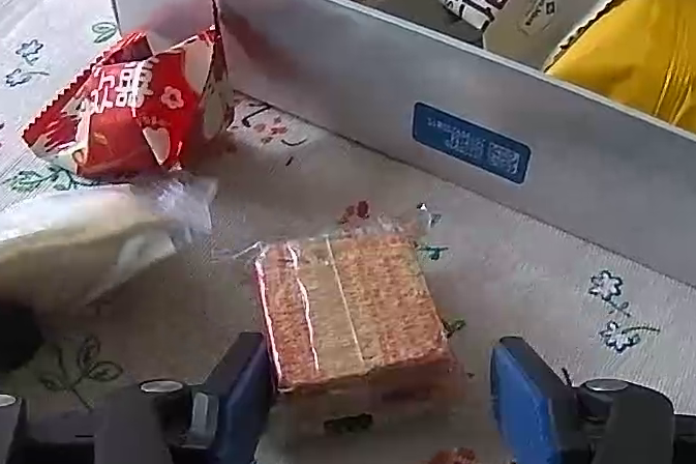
**Question:** Would the box at (591,163) have to shift to the right or to the left to be centred horizontally in the shot? Format: JSON
**Answer:** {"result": "left"}

**Question:** Which way, left or right, should the orange wafer pack be dragged across the image to reach the box at (591,163)? Format: JSON
**Answer:** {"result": "right"}

**Question:** Is the orange wafer pack narrow enough to grasp if the fingers open to 70 millimeters? Format: JSON
**Answer:** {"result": true}

